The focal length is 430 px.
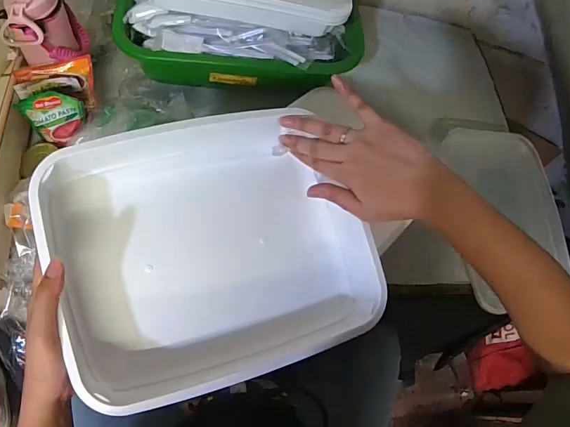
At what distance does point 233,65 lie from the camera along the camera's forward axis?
61.4 centimetres

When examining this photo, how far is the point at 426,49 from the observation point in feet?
2.77

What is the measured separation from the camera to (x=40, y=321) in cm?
28.5

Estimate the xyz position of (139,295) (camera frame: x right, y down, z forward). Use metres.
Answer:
(-0.134, 0.076, 0.379)

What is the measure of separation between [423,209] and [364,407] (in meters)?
0.40

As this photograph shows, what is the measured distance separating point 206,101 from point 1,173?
33.9 centimetres

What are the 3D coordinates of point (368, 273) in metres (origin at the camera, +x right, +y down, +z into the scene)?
(0.085, 0.058, 0.427)

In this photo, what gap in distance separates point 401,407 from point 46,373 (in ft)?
4.31

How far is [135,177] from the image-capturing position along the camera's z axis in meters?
0.40

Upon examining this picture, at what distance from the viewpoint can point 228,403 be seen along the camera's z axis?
474 millimetres

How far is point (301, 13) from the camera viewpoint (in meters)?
0.56

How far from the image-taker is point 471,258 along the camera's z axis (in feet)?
1.16

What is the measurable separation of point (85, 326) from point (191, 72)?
1.430ft

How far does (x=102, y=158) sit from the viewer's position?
0.38 meters

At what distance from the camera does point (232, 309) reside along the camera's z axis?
1.338ft

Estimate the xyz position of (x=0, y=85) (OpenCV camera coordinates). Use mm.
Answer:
(-396, -203, 508)
